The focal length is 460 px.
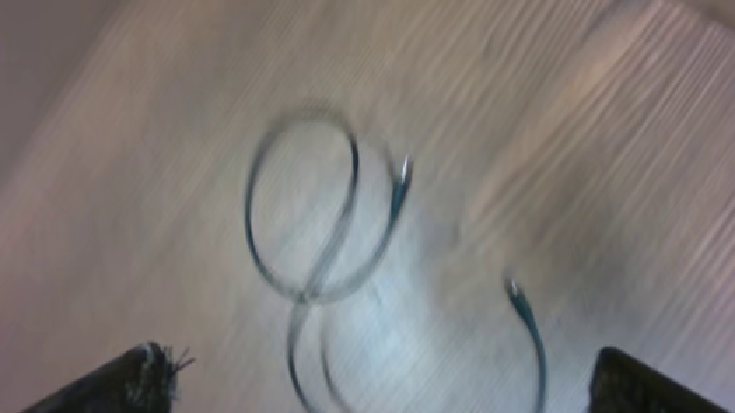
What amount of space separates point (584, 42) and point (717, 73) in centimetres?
10.6

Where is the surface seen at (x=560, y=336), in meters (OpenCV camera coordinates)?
(0.153, 0.103, 0.351)

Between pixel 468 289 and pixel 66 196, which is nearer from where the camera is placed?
pixel 468 289

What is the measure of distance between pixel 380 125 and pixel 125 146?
0.771 feet

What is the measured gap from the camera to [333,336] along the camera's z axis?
1.246 ft

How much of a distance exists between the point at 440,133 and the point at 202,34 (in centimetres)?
23.6

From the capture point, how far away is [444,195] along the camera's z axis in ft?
1.223

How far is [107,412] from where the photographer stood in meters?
0.073

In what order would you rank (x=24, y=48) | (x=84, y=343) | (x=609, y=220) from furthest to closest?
(x=84, y=343)
(x=24, y=48)
(x=609, y=220)

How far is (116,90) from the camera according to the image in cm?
42.8

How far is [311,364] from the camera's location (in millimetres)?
381

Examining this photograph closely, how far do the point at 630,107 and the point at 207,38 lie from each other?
0.369m

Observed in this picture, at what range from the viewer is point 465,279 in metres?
0.365

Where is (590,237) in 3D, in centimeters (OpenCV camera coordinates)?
(17.7, 2.4, 35.2)

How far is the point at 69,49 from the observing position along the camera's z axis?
41.8cm

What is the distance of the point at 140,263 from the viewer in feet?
1.352

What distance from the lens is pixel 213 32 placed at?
416 millimetres

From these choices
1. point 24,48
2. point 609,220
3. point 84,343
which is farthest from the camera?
point 84,343

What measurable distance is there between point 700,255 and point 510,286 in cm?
14.8

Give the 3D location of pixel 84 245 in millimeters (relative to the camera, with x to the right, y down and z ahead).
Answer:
(-256, 35, 422)

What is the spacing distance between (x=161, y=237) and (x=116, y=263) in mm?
49

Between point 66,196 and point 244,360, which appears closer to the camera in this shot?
point 244,360
